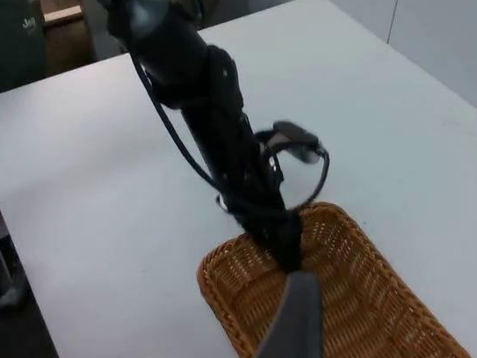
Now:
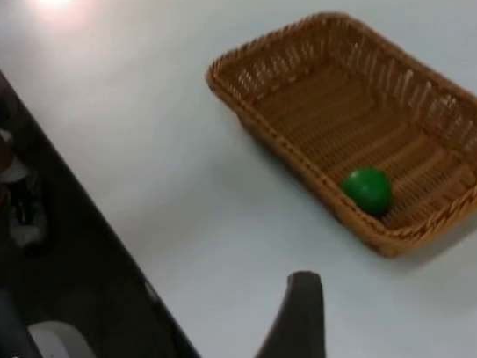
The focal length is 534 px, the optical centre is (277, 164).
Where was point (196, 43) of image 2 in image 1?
[194, 198]
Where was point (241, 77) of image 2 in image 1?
[232, 266]
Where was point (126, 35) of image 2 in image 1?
[127, 179]
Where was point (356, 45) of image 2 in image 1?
[346, 241]
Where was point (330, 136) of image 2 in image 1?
hidden
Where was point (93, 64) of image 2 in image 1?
[91, 213]
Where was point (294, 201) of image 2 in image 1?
out of view
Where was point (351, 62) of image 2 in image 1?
[340, 255]
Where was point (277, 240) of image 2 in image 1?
out of view
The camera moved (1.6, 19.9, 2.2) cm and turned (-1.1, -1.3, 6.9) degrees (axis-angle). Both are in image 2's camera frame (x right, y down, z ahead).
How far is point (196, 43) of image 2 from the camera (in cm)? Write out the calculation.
Same point in image 1: (194, 198)
Lens distortion: small
With the camera's turn undone = (194, 198) rotated by (1.1, 1.3, -6.9) degrees = (210, 197)
Parallax in y = 197 − 43 = 154 px
Pixels from centre = 197 − 164 = 33 px
Depth = (focal length × move down − pixels from centre × move ahead) / parallax = (534 × 19.9 − 33 × 2.2) / 154 = (10626.6 − 72.6) / 154 = 10554 / 154 = 68.5 cm
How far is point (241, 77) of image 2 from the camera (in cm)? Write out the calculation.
Same point in image 1: (232, 266)
Lens distortion: small
With the camera's turn undone = (232, 266) rotated by (1.1, 1.3, -6.9) degrees = (256, 259)
Parallax in y = 259 − 77 = 182 px
Pixels from centre = 259 − 164 = 95 px
Depth = (focal length × move down − pixels from centre × move ahead) / parallax = (534 × 19.9 − 95 × 2.2) / 182 = (10626.6 − 209) / 182 = 10417.6 / 182 = 57.2 cm
